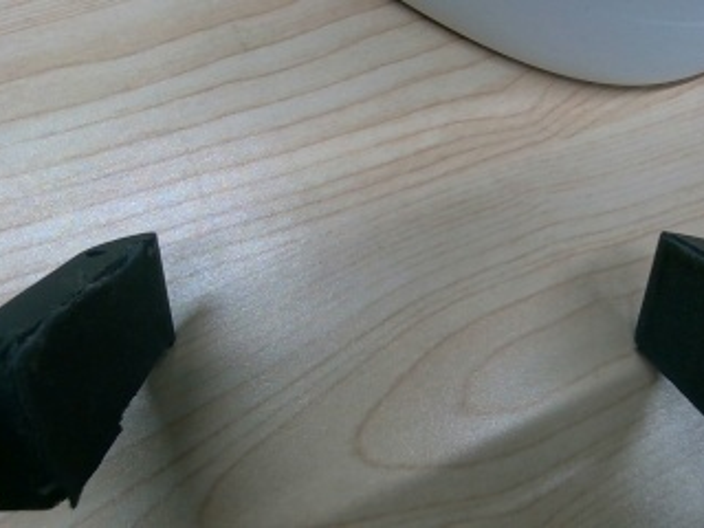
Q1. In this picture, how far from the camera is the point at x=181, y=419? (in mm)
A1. 91

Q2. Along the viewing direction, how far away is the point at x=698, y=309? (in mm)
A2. 71

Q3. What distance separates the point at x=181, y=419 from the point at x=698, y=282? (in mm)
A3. 92

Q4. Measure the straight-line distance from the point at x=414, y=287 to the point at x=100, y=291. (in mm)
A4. 59

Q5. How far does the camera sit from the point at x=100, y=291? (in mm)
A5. 66

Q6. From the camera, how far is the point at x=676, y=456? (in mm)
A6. 86

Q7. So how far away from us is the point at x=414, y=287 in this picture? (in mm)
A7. 100

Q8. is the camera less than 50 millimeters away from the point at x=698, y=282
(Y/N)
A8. N

